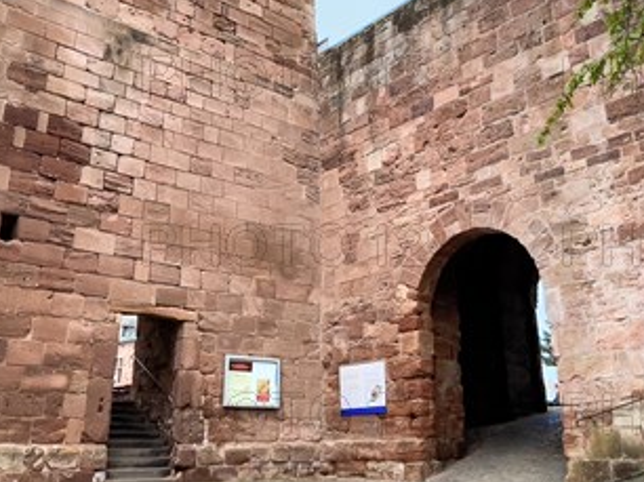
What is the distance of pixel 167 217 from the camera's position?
8.64m

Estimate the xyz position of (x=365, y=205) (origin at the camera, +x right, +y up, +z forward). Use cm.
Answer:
(59, 49, 954)

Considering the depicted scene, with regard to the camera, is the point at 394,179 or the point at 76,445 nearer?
the point at 76,445

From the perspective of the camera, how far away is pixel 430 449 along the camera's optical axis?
825 cm

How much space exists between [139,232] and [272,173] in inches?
87.4

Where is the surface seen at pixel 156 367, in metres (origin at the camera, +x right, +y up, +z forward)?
(-2.05, -1.55, 9.12)

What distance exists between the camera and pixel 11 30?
26.0ft

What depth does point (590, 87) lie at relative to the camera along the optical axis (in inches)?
291

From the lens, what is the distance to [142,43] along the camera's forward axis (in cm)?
897

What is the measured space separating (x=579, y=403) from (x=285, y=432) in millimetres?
3650

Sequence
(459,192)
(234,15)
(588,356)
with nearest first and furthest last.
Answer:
1. (588,356)
2. (459,192)
3. (234,15)

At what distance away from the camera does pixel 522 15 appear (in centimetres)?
826

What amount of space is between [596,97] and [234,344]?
5026 mm

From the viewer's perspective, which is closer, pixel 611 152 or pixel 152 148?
pixel 611 152

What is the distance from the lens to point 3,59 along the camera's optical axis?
7.77 m

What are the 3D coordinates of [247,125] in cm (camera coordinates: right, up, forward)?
(-102, 160, 973)

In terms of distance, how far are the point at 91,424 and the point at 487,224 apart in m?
4.72

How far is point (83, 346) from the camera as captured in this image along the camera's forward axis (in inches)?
301

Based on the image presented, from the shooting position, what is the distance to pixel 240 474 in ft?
27.4

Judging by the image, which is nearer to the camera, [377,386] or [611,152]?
[611,152]

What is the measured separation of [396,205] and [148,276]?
3.18 m

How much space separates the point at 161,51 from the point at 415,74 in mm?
3354

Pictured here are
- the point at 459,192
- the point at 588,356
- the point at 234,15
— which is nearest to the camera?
the point at 588,356
